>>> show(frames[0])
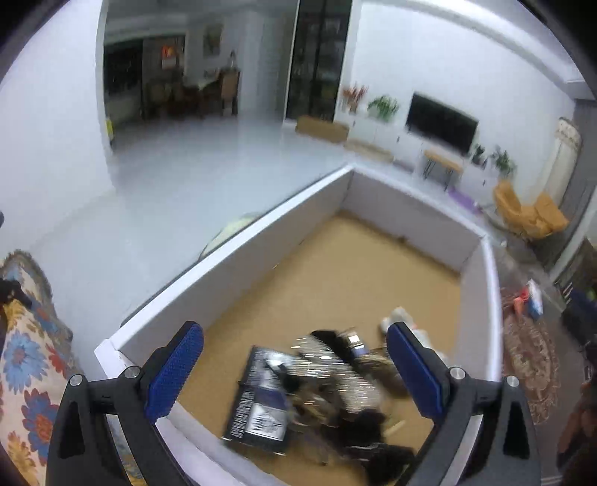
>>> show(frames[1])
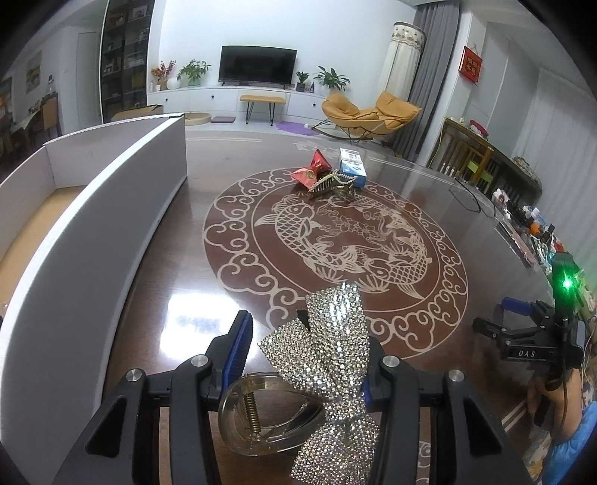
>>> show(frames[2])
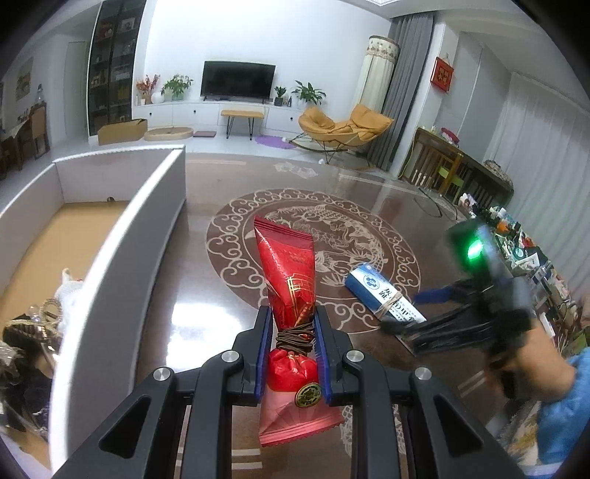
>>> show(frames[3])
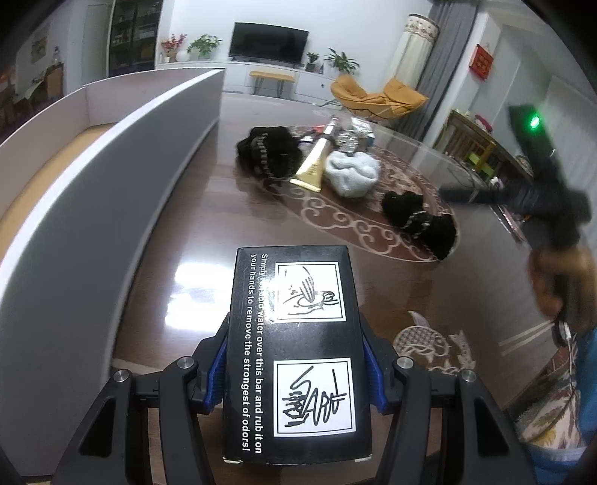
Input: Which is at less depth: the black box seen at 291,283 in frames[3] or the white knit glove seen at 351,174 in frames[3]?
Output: black box
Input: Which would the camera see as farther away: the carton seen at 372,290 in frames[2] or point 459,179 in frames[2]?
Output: point 459,179 in frames[2]
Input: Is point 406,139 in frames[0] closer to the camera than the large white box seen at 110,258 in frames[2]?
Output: No
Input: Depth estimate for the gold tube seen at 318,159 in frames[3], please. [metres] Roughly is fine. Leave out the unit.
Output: 0.28
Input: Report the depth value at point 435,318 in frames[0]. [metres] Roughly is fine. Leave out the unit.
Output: 0.29
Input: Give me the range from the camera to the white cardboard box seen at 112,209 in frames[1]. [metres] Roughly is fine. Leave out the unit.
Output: 0.13
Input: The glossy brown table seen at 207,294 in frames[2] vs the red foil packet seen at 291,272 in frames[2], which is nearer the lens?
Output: red foil packet
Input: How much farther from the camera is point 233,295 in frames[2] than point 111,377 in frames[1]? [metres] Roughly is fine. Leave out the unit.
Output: 0.14
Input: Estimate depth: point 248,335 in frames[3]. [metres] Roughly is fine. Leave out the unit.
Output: 0.09
